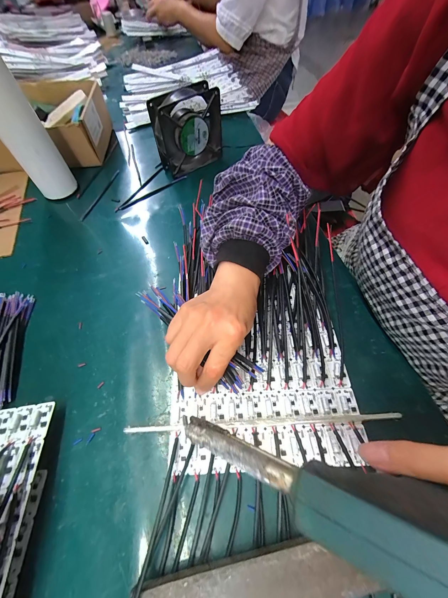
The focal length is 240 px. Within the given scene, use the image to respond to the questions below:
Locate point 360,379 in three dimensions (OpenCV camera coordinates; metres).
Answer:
(0.152, 0.089, 0.266)

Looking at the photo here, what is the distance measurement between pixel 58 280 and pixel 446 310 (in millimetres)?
455

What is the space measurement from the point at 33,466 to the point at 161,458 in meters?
0.11

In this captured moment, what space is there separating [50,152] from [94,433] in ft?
1.45

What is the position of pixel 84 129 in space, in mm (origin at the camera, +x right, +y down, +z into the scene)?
(-250, -304, 427)

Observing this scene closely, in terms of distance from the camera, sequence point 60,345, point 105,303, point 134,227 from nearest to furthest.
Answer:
point 60,345 → point 105,303 → point 134,227

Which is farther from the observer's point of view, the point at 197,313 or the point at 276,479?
the point at 197,313

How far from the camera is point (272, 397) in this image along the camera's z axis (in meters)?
0.26

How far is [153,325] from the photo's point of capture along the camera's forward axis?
31.3 cm

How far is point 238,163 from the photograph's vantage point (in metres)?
0.29

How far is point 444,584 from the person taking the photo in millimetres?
83

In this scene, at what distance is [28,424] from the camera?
24.0cm

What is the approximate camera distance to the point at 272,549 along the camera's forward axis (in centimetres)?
19.1

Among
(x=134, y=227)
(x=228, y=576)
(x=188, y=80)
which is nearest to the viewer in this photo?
(x=228, y=576)

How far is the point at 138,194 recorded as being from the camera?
0.44 meters

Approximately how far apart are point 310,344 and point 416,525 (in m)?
0.20

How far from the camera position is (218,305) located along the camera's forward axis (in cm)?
23.8

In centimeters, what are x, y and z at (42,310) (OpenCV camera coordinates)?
(-24.9, 1.5, 32.8)

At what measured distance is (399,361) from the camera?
0.896 feet

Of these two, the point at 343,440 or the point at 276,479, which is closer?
the point at 276,479

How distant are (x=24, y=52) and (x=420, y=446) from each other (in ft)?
3.70

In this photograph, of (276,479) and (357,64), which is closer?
(276,479)

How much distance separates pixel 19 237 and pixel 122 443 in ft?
1.22
